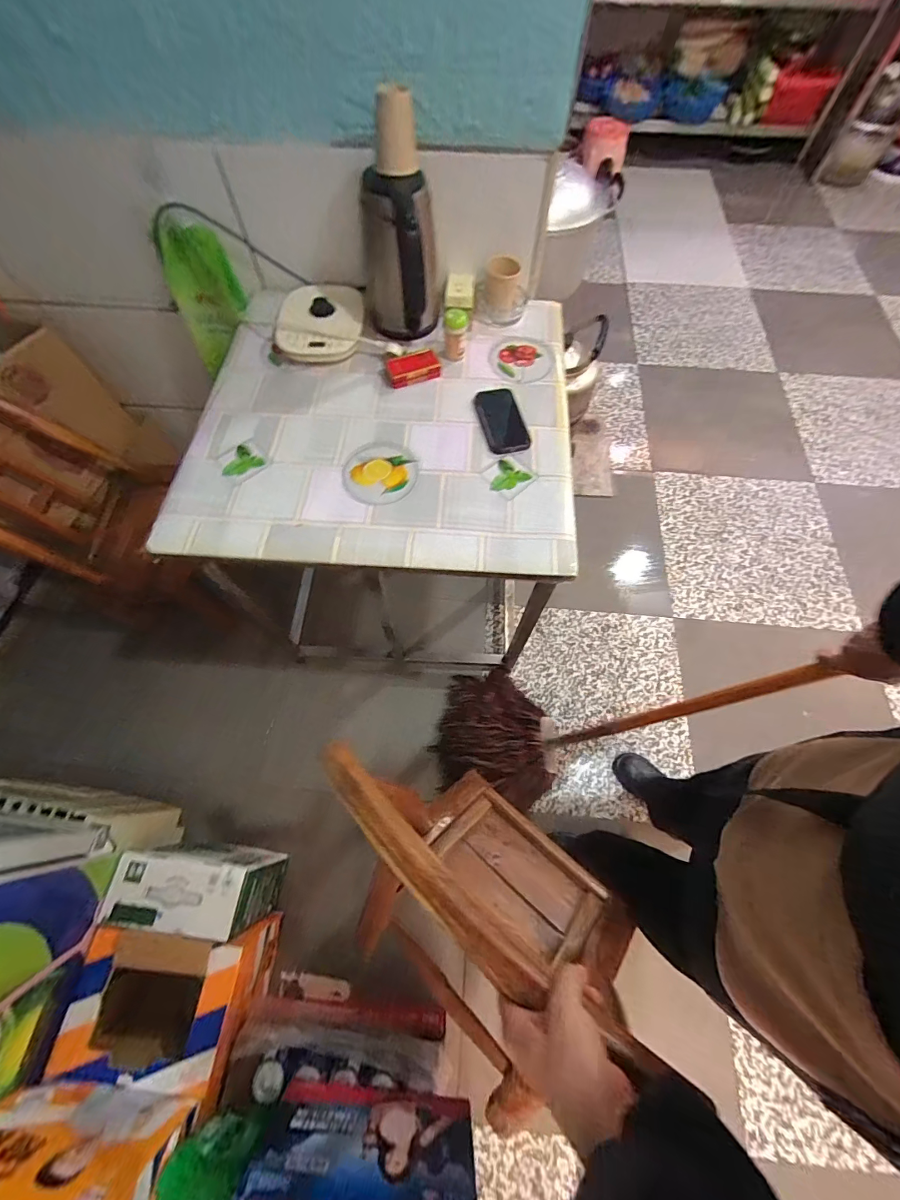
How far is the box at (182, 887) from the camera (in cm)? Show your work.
Edges: (112, 875), (278, 902)
True size across the view ≈ 37.4 cm
Size in pixels = √((278 - 112)² + (902 - 875)²) = 168 px
Focal length ≈ 420 px
Depth = focal length · true size / size in pixels = 420 · 37.4 / 168 = 93.5 cm
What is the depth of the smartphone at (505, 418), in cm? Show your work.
Edges: (490, 389), (513, 454)
True size across the view ≈ 12.8 cm
Size in pixels = √((513 - 490)² + (454 - 389)²) = 69 px
Depth = focal length · true size / size in pixels = 420 · 12.8 / 69 = 77.9 cm
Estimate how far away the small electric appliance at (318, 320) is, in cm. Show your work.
Edges: (274, 326), (363, 326)
True size across the view ≈ 18.4 cm
Size in pixels = 363 - 274 = 89 px
Depth = focal length · true size / size in pixels = 420 · 18.4 / 89 = 86.8 cm
